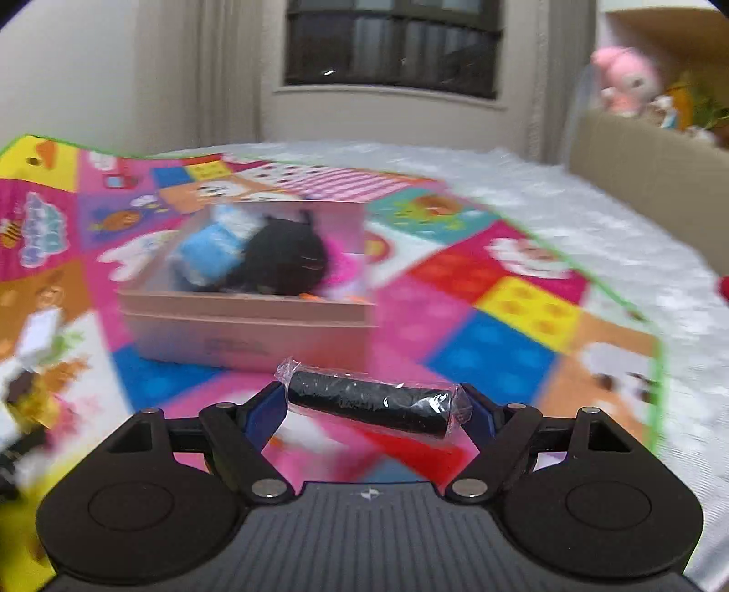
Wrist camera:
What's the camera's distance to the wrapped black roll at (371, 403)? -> It's about 11.9 cm away.
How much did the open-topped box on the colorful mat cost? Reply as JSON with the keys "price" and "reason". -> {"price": null, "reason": "The photo doesn't show what the box cost, so I can't tell."}
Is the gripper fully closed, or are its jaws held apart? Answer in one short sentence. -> The gripper's jaws are held apart rather than fully closed.
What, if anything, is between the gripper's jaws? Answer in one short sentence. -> The gripper is holding a black, roll-shaped item in clear plastic wrapping.
